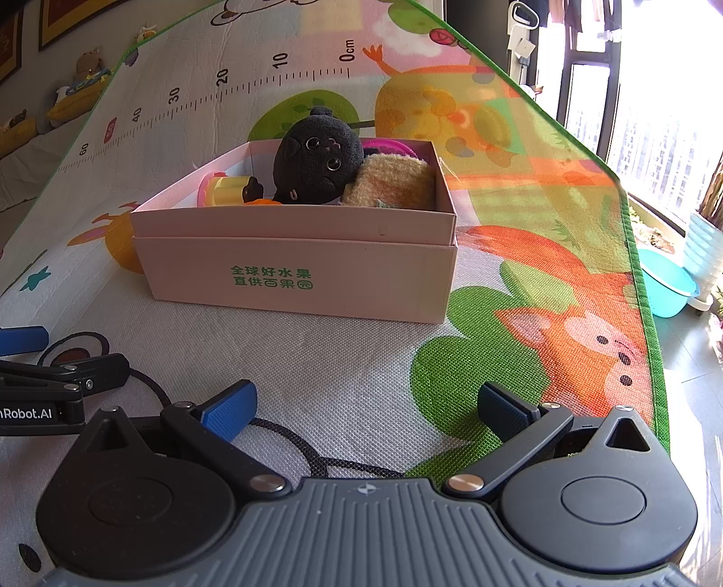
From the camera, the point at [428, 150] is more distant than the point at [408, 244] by 13 cm.
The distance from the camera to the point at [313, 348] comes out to 18 cm.
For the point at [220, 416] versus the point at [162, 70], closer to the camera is the point at [220, 416].
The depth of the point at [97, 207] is 39 cm.
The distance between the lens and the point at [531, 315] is 20 cm.
